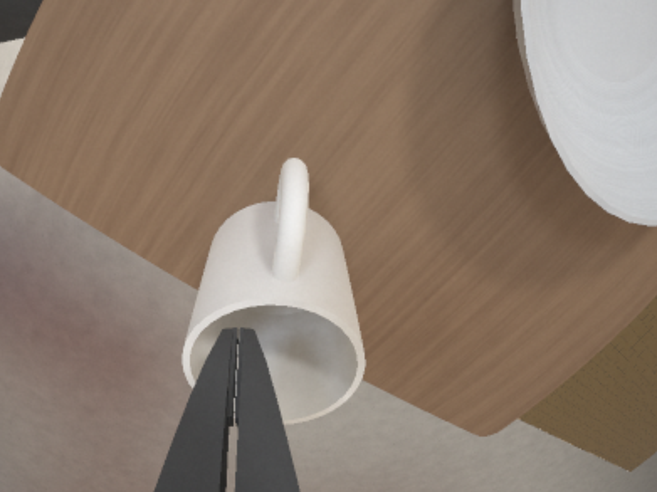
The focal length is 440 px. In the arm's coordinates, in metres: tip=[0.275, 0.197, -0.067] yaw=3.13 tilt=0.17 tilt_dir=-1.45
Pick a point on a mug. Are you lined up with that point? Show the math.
Mug: at (284, 333)
Spot straight below the gripper: (242, 305)
Gap right in the image ≈ 0.017 m
Gap up in the image ≈ -0.066 m
Image right, in the arm's axes = (cos(yaw), sin(yaw)) = (cos(3.13), sin(3.13)) = (-1.000, 0.012)
Image up, in the arm's axes = (-sin(yaw), cos(yaw)) = (-0.012, -1.000)
Move = gap right × image right + gap up × image up = 0.017 × (-1.000, 0.012) + (-0.066) × (-0.012, -1.000) = (-0.016, 0.066) m
New position = tip + move = (0.275, 0.197) + (-0.016, 0.066) = (0.259, 0.263) m
Distance to move = √((-0.016)² + 0.066²) = 0.068 m
Lined up (within 0.02 m)? 0.068 ≥ 0.02, so no
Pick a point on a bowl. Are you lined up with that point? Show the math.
Bowl: at (651, 19)
Spot straight below the gripper: (242, 305)
Gap right in the image ≈ 0.210 m
Gap up in the image ≈ 0.124 m
Image right, in the arm's axes = (cos(yaw), sin(yaw)) = (cos(3.13), sin(3.13)) = (-1.000, 0.012)
Image up, in the arm's axes = (-sin(yaw), cos(yaw)) = (-0.012, -1.000)
Move = gap right × image right + gap up × image up = 0.210 × (-1.000, 0.012) + 0.124 × (-0.012, -1.000) = (-0.211, -0.121) m
New position = tip + move = (0.275, 0.197) + (-0.211, -0.121) = (0.064, 0.076) m
Distance to move = √((-0.211)² + (-0.121)²) = 0.243 m
Lined up (within 0.02 m)? 0.243 ≥ 0.02, so no
